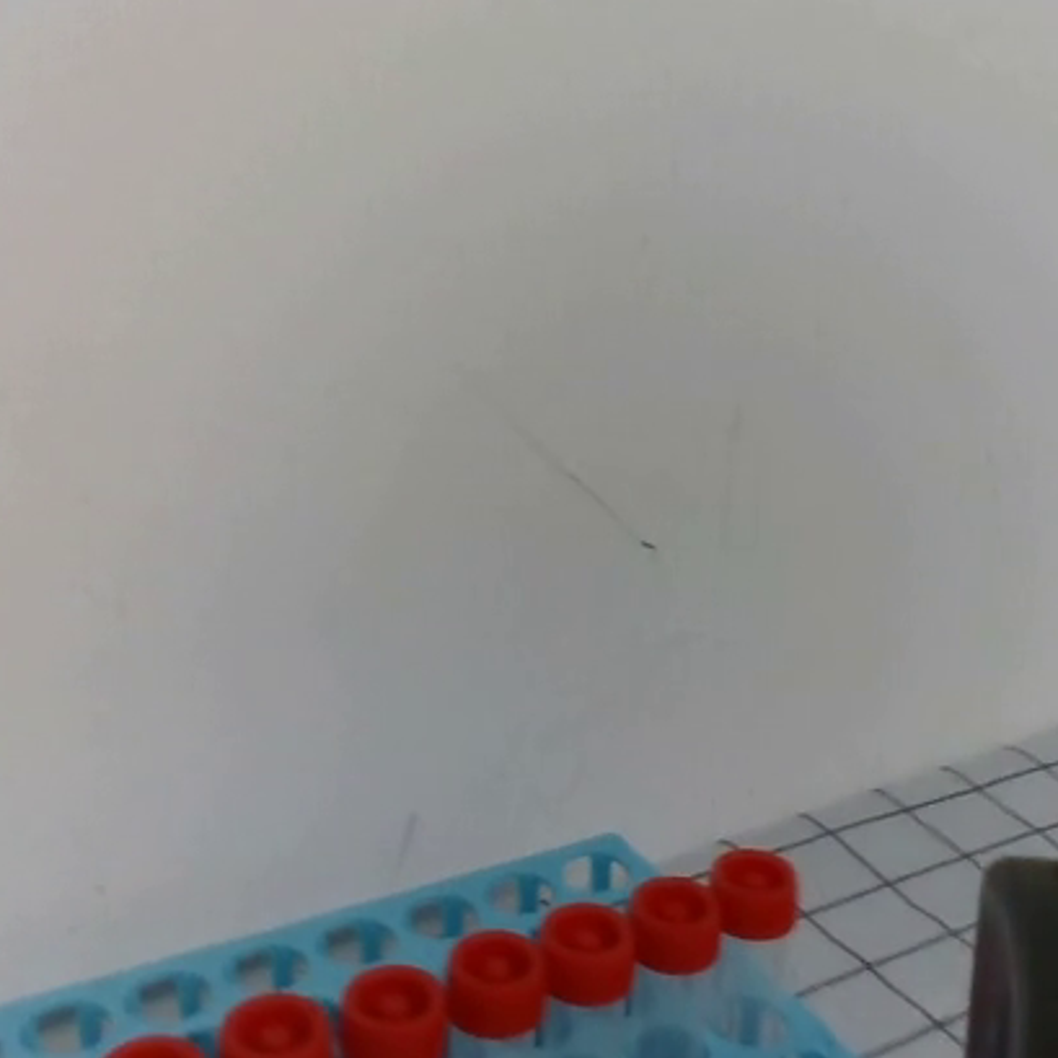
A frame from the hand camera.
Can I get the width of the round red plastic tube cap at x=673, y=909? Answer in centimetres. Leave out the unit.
2.6
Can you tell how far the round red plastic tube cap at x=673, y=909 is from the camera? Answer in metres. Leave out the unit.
0.475
